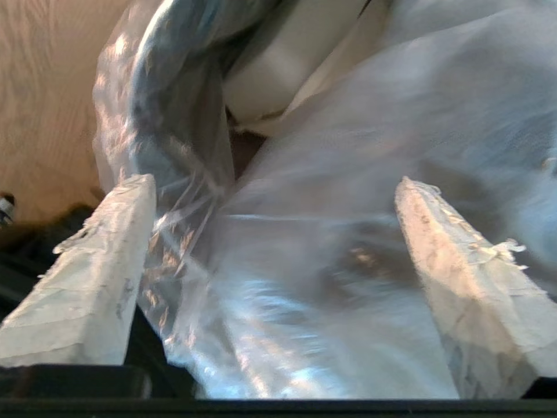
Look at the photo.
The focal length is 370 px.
What is the range offset of point <17, 177> behind point <38, 29>, in centimetres? No need to be exact. Write numbers in words.
Eleven centimetres
Can you tell me whether point <94, 32> or point <39, 224> is closer to the camera?
Point <94, 32>
How far is point <7, 168> from where the picture was taken, in centimetres? No need to be exact. Write numbers in words.
Fifty-four centimetres
Report the point-to-point distance between point <38, 29> and point <7, 168>. Give it in centimetres. No need to be exact. Write numbers in words.
Twenty-two centimetres
In three-dimensional space, how far apart are point <39, 224> and point <17, 177>, in centimetres? No need to be exact. Write numbers in words.
Eight centimetres
